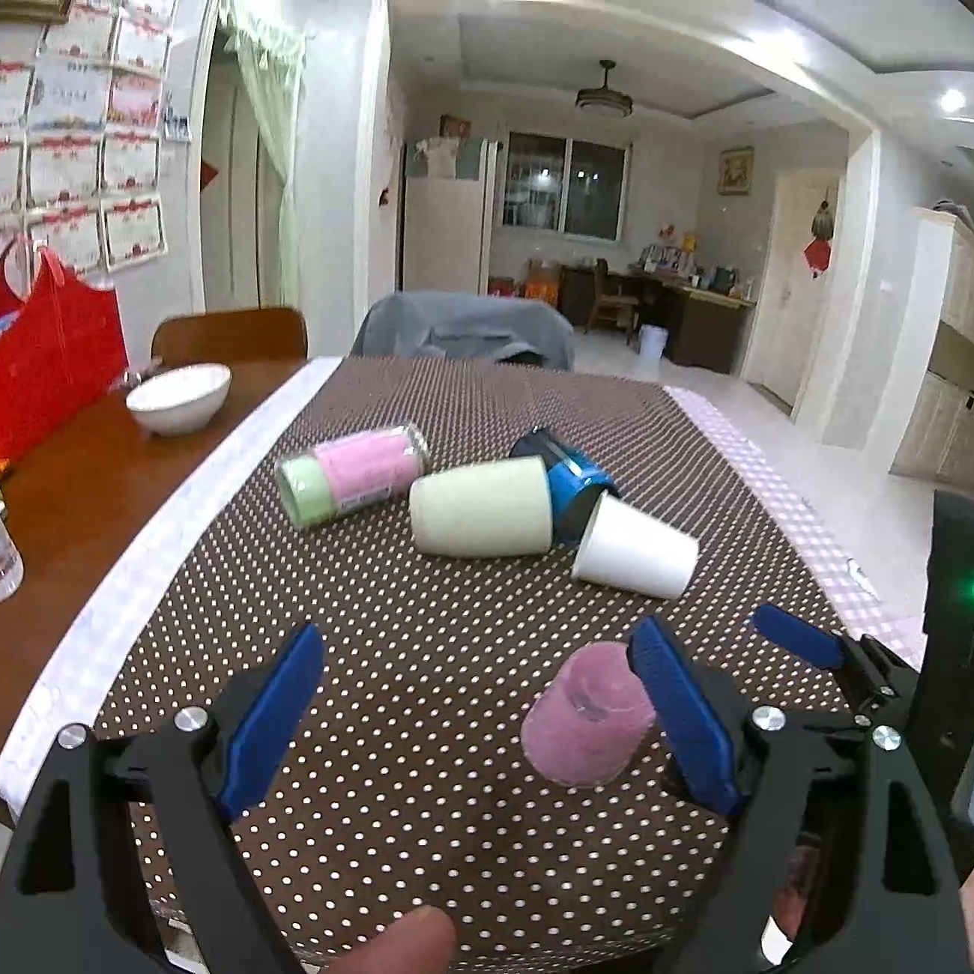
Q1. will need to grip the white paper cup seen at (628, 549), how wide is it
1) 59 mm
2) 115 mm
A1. 1

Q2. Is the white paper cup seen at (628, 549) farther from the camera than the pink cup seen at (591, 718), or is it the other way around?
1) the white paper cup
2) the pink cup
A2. 1

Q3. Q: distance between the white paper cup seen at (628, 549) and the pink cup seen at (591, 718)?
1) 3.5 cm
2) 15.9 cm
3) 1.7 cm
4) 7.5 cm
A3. 2

